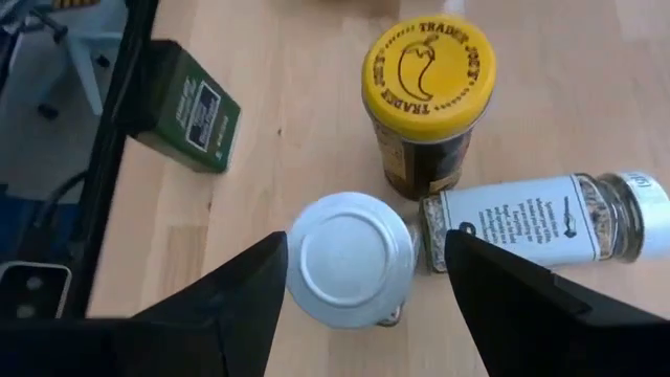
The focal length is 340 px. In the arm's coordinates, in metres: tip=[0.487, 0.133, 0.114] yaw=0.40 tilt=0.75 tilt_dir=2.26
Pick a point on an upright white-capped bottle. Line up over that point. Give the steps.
Upright white-capped bottle: at (353, 257)
Where the gripper would land: (371, 246)
Gap right in the picture ≈ -0.006 m
Gap up in the picture ≈ -0.004 m
Picture right, in the arm's axes = (cos(yaw), sin(yaw)) = (cos(0.40), sin(0.40)) = (0.921, 0.389)
Picture up, in the arm's axes = (-sin(yaw), cos(yaw)) = (-0.389, 0.921)
Move = gap right × picture right + gap up × picture up = -0.006 × (0.921, 0.389) + (-0.004) × (-0.389, 0.921) = (-0.004, -0.006) m
New position = tip + move = (0.487, 0.133) + (-0.004, -0.006) = (0.483, 0.127) m
Distance to move = √((-0.004)² + (-0.006)²) = 0.007 m
Lined up to begin with (within 0.02 m)? 0.007 < 0.02, so yes
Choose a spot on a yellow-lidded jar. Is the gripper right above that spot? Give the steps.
Yellow-lidded jar: at (428, 100)
Where the gripper would land: (371, 246)
Gap right in the picture ≈ 0.023 m
Gap up in the picture ≈ 0.050 m
Picture right, in the arm's axes = (cos(yaw), sin(yaw)) = (cos(0.40), sin(0.40)) = (0.921, 0.389)
Picture up, in the arm's axes = (-sin(yaw), cos(yaw)) = (-0.389, 0.921)
Move = gap right × picture right + gap up × picture up = 0.023 × (0.921, 0.389) + 0.050 × (-0.389, 0.921) = (0.002, 0.055) m
New position = tip + move = (0.487, 0.133) + (0.002, 0.055) = (0.489, 0.188) m
Distance to move = √(0.002² + 0.055²) = 0.055 m
Lined up (within 0.02 m)? 0.055 ≥ 0.02, so no
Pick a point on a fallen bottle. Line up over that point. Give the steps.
Fallen bottle: at (539, 221)
Where the gripper would land: (371, 246)
Gap right in the picture ≈ 0.072 m
Gap up in the picture ≈ 0.019 m
Picture right, in the arm's axes = (cos(yaw), sin(yaw)) = (cos(0.40), sin(0.40)) = (0.921, 0.389)
Picture up, in the arm's axes = (-sin(yaw), cos(yaw)) = (-0.389, 0.921)
Move = gap right × picture right + gap up × picture up = 0.072 × (0.921, 0.389) + 0.019 × (-0.389, 0.921) = (0.059, 0.046) m
New position = tip + move = (0.487, 0.133) + (0.059, 0.046) = (0.546, 0.179) m
Distance to move = √(0.059² + 0.046²) = 0.075 m
Lined up to begin with (within 0.02 m)? 0.075 ≥ 0.02, so no
